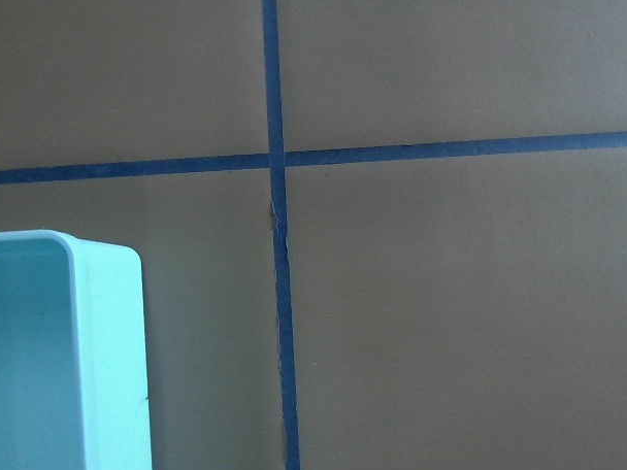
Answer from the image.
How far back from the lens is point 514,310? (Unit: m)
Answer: 0.323 m
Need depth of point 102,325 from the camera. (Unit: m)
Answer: 0.246 m
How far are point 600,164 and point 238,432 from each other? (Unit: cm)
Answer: 30.7 cm
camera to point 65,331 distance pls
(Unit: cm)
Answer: 32.6 cm
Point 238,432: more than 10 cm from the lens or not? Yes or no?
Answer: yes
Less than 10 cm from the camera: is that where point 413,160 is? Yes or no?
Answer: no
